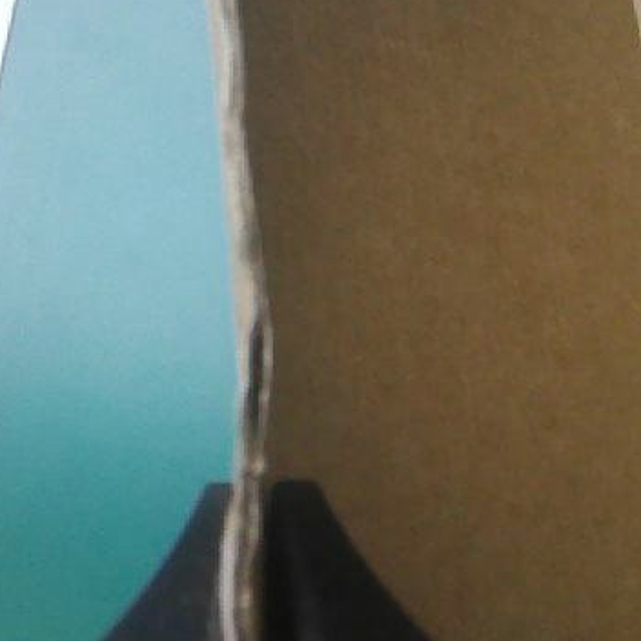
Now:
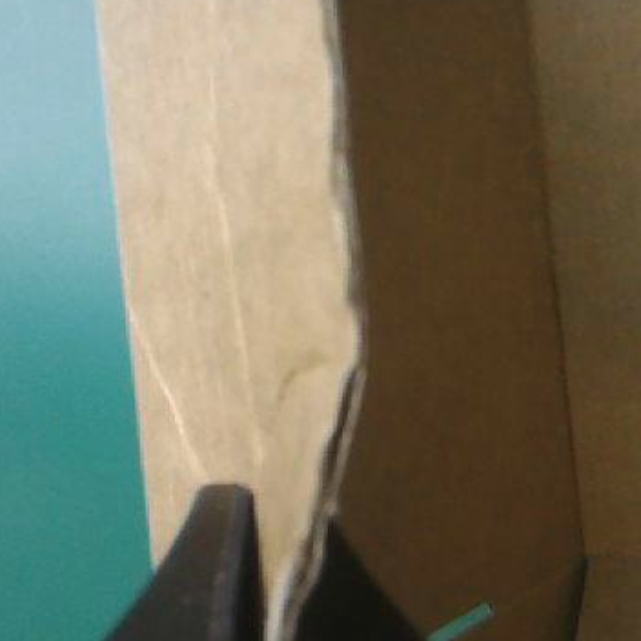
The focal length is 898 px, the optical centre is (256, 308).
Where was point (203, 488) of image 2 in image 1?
moved
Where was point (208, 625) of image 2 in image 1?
on the gripper
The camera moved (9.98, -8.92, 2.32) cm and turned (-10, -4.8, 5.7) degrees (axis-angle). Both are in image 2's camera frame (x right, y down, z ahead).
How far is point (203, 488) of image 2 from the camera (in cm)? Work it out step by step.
In image 1: it moved, so can't triangulate
Depth ≈ 11.4 cm
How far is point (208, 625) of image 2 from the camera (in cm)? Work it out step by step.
In image 1: it moves with the camera, so can't triangulate
Depth ≈ 8.1 cm
